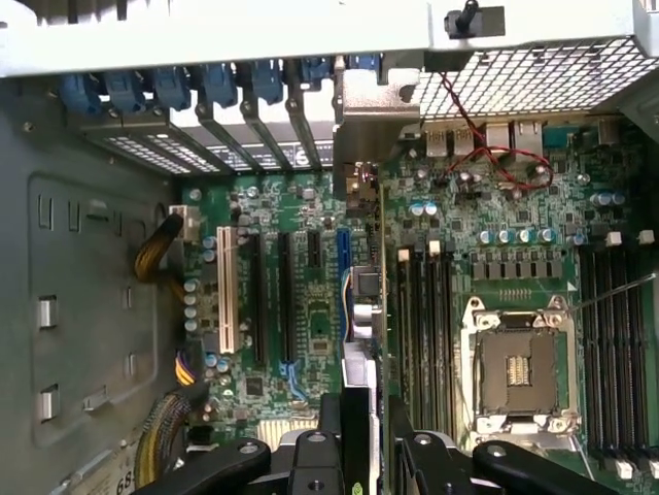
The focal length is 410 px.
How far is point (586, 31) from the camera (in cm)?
13.0
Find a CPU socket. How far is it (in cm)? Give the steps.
Position in the image: (520, 361)
Endpoints: (459, 374), (577, 372)
Apparent size = √((577 - 459)² + (374 - 372)²) = 118 px
Physical size ≈ 7.9 cm
Distance = focal length × physical size / apparent size = 410 × 7.9 / 118 = 27.4 cm
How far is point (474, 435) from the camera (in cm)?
27.4
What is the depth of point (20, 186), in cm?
15.9
